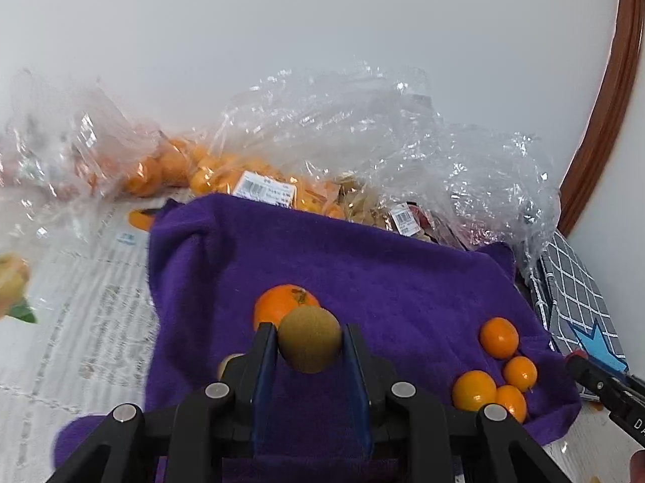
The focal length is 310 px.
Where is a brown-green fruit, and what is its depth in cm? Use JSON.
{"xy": [308, 334], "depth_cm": 11.2}
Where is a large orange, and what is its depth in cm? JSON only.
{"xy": [278, 300], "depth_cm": 17.7}
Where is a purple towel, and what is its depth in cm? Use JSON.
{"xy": [420, 300], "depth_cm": 27.4}
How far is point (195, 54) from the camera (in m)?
0.29
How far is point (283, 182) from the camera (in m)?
0.31
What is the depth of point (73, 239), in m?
0.20
